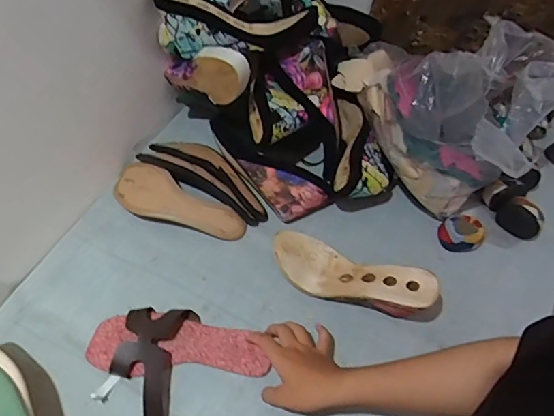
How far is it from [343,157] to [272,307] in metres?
0.258

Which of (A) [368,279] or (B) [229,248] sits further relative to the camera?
(B) [229,248]

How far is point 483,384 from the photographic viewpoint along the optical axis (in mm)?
449

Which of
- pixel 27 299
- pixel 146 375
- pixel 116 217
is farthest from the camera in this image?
pixel 116 217

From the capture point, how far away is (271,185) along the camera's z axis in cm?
72.1

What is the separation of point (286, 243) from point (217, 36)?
0.315m

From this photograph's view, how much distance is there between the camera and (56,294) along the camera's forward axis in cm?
66.8

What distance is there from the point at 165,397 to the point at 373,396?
26.6 centimetres

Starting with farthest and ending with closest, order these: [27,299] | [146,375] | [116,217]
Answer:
[116,217], [27,299], [146,375]

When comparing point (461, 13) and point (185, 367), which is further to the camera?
point (461, 13)

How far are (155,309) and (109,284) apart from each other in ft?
0.264

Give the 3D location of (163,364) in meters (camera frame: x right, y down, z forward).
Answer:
(-0.149, 0.204, 0.602)

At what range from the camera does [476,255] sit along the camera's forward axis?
706 mm

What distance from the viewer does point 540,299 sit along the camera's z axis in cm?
65.7

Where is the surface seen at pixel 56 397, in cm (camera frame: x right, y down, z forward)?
(-28.3, 24.4, 58.9)

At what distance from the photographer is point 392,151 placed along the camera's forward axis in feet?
2.235

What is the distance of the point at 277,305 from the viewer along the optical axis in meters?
0.668

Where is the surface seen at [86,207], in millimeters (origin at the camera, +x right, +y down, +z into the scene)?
(-310, -1, 743)

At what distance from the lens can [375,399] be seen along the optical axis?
1.617 ft

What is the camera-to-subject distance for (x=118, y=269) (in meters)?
0.691

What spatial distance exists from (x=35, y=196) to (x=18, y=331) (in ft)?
0.625

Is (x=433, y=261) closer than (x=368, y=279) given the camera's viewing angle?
No

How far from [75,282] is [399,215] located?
512 millimetres
